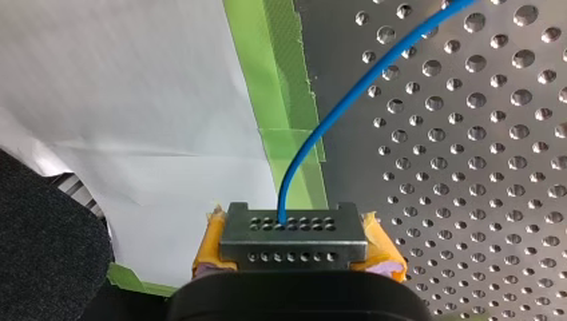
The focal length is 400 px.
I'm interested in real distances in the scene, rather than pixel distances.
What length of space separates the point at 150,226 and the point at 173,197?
0.250 feet

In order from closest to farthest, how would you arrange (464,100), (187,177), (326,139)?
(464,100) < (326,139) < (187,177)

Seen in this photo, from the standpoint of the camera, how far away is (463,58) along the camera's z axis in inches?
7.70

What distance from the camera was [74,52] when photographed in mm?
307

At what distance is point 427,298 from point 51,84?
0.358 meters

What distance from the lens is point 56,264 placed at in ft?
1.396

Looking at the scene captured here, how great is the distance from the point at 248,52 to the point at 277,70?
20 millimetres

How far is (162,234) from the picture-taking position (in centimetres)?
42.3

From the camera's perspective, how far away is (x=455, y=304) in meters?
0.312

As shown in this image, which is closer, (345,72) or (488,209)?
(345,72)

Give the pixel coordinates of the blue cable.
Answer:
(334,114)

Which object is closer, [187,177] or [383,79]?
[383,79]

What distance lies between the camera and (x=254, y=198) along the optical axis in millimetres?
319

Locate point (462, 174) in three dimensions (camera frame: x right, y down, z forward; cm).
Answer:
(10.5, 0.2, 23.9)

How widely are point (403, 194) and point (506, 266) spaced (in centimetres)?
8.7

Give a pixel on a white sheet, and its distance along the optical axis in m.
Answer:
[134,100], 0.312 m

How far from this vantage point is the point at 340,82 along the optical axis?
226mm

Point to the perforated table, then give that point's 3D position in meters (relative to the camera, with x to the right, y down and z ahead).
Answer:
(468, 134), at (0.100, -0.020, 0.220)

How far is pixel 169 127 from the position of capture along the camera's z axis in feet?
1.022

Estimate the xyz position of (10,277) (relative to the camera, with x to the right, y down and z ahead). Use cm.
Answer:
(-26.9, 10.3, 39.4)
